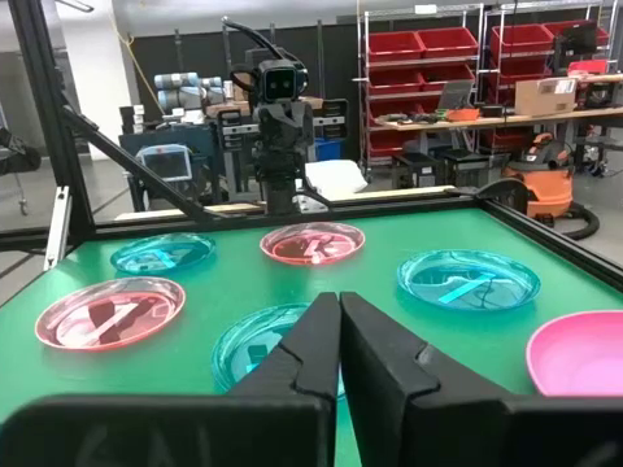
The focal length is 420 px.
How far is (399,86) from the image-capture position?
139.72 inches

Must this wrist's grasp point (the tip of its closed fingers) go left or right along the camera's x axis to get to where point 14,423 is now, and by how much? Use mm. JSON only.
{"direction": "left", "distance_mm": 32}

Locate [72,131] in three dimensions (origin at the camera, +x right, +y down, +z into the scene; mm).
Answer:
(-399, -170, 684)

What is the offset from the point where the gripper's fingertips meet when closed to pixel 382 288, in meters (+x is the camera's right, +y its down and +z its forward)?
(0.077, 0.047, 0.396)

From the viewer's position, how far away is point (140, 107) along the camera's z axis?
9.119 ft

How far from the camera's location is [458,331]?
41.0 centimetres

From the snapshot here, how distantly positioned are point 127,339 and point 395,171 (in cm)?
300.5

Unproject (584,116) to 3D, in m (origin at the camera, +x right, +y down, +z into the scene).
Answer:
(1.889, -0.814, 2.979)

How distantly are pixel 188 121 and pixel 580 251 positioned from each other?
2555 mm

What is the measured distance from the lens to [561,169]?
2.826m

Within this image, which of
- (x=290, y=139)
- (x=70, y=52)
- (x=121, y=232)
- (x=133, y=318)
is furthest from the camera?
(x=70, y=52)

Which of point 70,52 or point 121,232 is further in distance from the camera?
point 70,52

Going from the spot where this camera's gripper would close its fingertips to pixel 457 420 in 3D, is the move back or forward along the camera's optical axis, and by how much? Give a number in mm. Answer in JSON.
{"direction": "back", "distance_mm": 63}

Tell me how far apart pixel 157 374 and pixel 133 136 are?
2.556 meters

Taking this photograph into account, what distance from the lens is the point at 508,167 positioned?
9.596 ft

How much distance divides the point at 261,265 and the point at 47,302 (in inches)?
10.87

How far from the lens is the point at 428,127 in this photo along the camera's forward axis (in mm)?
2857

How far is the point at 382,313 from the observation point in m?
0.092

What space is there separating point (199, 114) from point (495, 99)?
8.382 ft

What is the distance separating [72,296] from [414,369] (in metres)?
0.527

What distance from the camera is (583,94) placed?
10.271 ft

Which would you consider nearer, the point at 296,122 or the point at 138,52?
the point at 296,122

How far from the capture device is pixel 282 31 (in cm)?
355.8

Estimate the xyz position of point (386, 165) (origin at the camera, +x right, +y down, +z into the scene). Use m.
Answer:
(0.637, -0.585, 3.661)

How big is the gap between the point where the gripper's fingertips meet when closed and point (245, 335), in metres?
0.333

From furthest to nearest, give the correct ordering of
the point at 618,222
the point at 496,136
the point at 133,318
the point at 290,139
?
the point at 496,136, the point at 618,222, the point at 290,139, the point at 133,318
